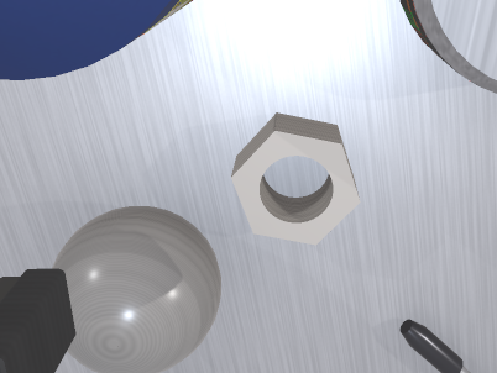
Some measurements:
Depth-wise, along the approach, the plug lies in front of the fingers by 8.7 centimeters.
Lining up the fingers on the plug means moving them 5.2 centimeters to the right and 8.5 centimeters down.
Measured at the fingertips, my distance to the ball is 7.1 centimeters.
